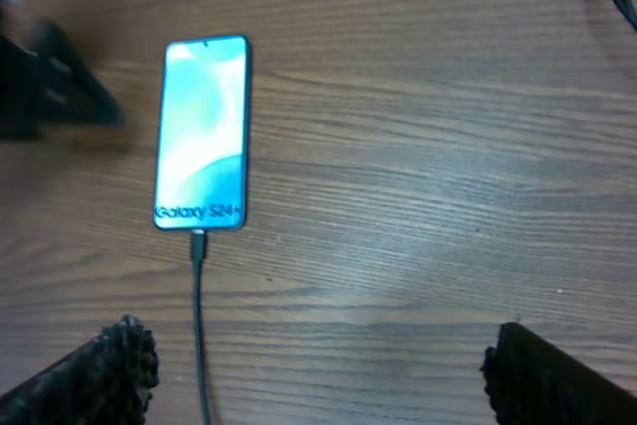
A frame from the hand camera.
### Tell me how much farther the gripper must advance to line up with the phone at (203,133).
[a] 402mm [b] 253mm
[b] 253mm

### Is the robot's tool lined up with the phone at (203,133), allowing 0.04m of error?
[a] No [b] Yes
[a] No

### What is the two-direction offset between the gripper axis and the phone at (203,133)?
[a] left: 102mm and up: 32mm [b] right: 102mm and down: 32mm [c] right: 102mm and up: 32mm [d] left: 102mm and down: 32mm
[d] left: 102mm and down: 32mm

